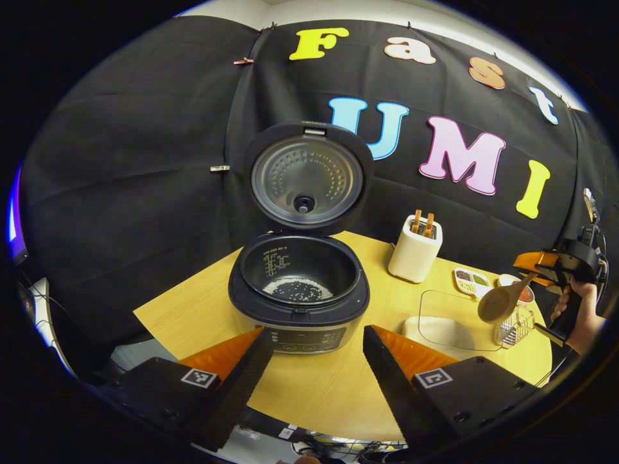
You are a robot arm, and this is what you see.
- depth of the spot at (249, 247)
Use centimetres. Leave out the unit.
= 36.5
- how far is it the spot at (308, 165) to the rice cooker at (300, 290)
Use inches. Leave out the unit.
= 10.8
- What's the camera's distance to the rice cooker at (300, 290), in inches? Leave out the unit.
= 16.0
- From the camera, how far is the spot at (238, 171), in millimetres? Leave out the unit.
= 996
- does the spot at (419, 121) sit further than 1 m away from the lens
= Nope.
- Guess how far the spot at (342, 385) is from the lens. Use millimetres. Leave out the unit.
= 245
